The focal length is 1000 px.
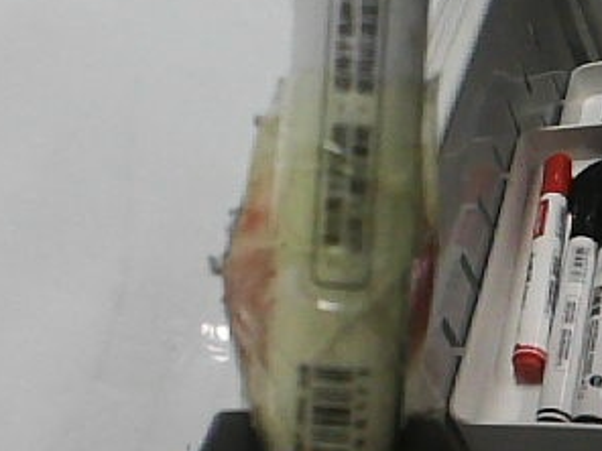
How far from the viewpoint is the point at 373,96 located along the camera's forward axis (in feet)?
0.30

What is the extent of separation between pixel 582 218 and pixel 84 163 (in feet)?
0.97

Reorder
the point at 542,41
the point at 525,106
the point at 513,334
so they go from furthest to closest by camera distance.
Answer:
1. the point at 542,41
2. the point at 525,106
3. the point at 513,334

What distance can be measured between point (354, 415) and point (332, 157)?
0.99 inches

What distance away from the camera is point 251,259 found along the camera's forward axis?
0.10 metres

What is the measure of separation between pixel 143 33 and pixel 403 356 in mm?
229

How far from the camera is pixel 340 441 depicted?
0.321 feet

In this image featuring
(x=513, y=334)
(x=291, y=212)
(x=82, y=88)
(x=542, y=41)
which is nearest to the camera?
(x=291, y=212)

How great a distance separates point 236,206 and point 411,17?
19.2 cm

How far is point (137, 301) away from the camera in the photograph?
0.26 m

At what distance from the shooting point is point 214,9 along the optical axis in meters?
0.33

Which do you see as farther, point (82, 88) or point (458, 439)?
point (458, 439)

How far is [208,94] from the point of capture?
306 mm

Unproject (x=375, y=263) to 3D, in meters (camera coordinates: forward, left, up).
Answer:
(0.096, -0.007, -0.004)

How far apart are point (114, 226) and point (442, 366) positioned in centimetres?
21.1

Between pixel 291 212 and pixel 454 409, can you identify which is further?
pixel 454 409

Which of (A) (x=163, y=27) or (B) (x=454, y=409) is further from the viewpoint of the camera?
(B) (x=454, y=409)

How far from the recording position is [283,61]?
0.33 meters

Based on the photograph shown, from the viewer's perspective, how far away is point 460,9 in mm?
384

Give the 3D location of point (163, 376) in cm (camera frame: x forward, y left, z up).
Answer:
(24.9, 3.4, -3.7)

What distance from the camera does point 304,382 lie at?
0.10m

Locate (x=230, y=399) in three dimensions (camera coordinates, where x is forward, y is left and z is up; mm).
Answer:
(252, 17, -43)

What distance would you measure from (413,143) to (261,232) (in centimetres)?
1.8
